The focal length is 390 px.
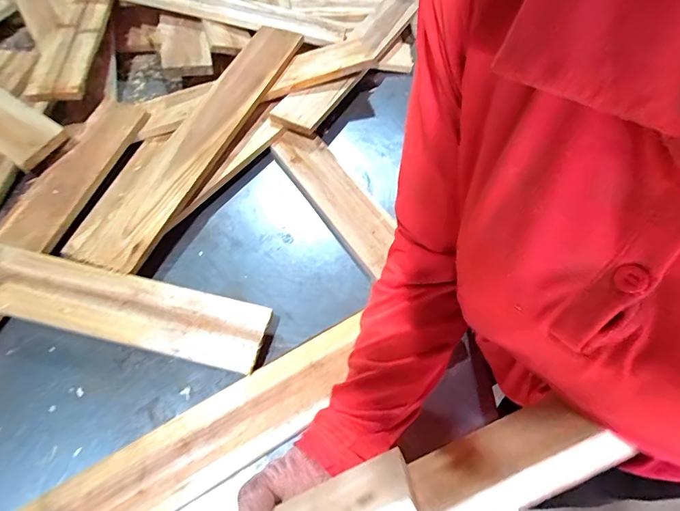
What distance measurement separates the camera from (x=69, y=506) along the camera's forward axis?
370 millimetres

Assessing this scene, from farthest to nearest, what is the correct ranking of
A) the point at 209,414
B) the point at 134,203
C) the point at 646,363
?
the point at 134,203 → the point at 209,414 → the point at 646,363

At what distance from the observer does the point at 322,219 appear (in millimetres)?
579

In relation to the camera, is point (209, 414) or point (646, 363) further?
point (209, 414)

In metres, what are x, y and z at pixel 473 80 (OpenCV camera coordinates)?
(0.069, -0.090, 0.201)

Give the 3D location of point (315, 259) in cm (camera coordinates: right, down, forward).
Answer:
(-3.4, 0.6, 54.6)

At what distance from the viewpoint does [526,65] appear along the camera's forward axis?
146 millimetres

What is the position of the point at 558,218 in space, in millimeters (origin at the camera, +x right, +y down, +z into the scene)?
(102, -17, 183)

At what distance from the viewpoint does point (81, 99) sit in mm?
625

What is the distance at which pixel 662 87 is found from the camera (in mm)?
133

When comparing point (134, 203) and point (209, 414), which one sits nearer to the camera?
point (209, 414)

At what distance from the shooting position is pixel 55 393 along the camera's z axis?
0.442 m

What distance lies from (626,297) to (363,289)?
1.175 feet

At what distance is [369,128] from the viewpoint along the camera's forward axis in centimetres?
69.1

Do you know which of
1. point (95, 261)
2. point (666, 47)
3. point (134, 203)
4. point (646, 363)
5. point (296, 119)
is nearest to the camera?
point (666, 47)

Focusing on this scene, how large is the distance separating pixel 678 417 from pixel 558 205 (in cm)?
10.3

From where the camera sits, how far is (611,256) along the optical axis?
0.181 m

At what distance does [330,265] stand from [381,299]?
20.3 cm

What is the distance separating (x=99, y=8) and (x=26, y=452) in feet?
2.308

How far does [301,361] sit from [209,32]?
608 mm

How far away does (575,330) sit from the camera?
18.9 centimetres

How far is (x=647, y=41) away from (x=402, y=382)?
10.79 inches

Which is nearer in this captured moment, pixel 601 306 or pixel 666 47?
pixel 666 47
